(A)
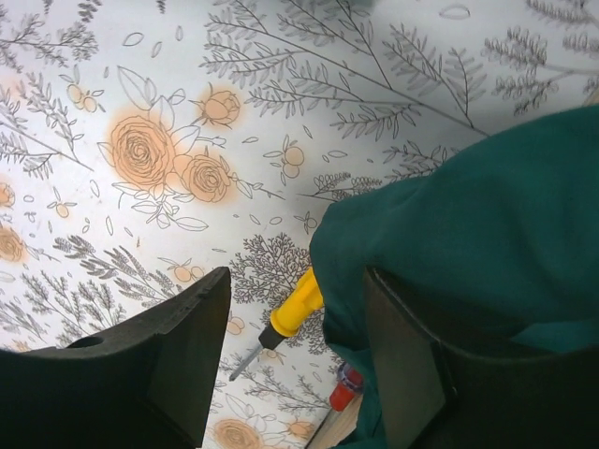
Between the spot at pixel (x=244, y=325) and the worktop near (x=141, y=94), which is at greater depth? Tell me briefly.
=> The spot at pixel (x=244, y=325) is farther.
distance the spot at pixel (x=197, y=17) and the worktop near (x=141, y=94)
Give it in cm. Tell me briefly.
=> approx 5.0 centimetres
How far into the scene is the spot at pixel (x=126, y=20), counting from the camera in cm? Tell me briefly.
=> 18.1 centimetres, roughly.
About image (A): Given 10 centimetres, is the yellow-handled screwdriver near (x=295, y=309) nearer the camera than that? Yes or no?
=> No.
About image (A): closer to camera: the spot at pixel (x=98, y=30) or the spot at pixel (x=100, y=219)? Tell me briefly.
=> The spot at pixel (x=98, y=30) is closer to the camera.
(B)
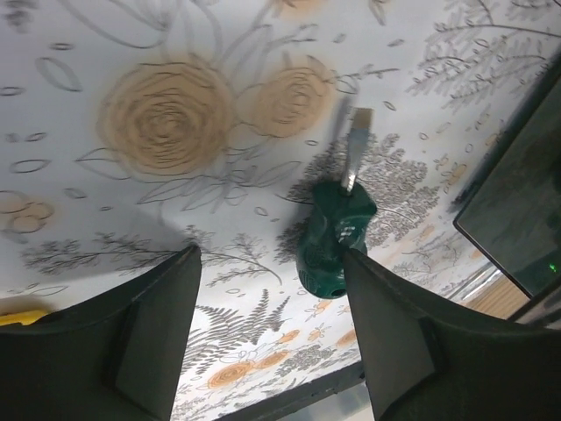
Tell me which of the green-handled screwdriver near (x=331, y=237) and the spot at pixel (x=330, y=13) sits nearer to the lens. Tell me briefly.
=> The spot at pixel (x=330, y=13) is nearer.
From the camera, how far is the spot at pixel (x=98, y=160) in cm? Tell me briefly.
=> It's 10.1 centimetres away.
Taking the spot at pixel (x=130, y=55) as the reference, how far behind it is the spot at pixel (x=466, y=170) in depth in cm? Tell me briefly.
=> The gap is 12.9 centimetres.
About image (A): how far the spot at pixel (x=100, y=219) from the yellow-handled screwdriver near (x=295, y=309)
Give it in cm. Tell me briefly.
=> My estimate is 14.1 centimetres.
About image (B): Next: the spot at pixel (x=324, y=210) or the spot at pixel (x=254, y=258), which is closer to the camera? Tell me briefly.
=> The nearer one is the spot at pixel (x=324, y=210).
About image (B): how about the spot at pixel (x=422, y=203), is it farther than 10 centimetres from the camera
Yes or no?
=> Yes.
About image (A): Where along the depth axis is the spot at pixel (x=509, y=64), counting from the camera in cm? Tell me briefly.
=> 15.2 centimetres or so.
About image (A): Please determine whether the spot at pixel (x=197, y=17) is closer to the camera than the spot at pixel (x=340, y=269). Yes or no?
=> No.
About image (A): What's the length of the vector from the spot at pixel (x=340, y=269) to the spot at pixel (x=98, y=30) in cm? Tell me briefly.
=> roughly 17.3 centimetres
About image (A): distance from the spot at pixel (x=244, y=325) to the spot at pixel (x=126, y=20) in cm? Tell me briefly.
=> 18.2 centimetres
